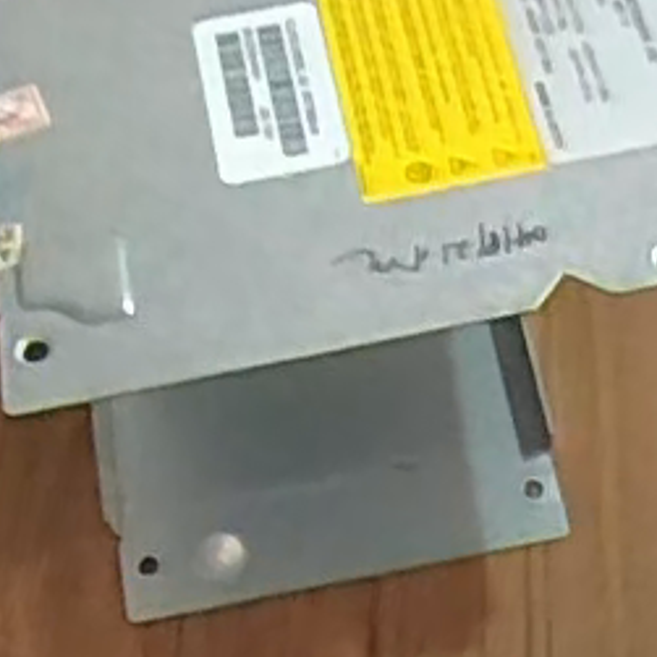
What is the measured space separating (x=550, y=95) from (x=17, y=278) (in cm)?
10.5

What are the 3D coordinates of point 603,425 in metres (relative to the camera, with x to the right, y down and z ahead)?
(0.064, 0.023, 0.345)

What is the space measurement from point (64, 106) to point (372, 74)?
60 millimetres

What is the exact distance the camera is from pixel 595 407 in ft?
1.136

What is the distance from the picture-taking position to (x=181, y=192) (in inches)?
11.22

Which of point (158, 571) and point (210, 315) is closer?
point (210, 315)

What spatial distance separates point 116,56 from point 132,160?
0.026m

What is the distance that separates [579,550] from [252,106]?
124 mm

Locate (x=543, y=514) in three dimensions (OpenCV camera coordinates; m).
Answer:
(0.049, 0.043, 0.339)

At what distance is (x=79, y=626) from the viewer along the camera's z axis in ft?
1.102

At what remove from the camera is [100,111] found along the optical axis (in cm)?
29.7

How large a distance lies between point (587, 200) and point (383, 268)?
0.131 feet

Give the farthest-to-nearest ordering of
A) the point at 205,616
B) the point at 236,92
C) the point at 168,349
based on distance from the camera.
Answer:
the point at 205,616
the point at 236,92
the point at 168,349

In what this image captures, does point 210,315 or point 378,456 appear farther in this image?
point 378,456

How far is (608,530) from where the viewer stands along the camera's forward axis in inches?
13.30

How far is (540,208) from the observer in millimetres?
272

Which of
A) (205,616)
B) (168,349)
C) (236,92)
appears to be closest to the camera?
(168,349)

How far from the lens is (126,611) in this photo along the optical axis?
0.336 metres

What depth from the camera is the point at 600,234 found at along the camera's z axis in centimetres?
26.8

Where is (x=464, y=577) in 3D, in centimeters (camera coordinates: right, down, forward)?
(3.1, 5.6, 33.3)

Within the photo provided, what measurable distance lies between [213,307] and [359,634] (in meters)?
0.098

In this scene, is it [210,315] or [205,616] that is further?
[205,616]

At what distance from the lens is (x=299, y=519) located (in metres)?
0.344
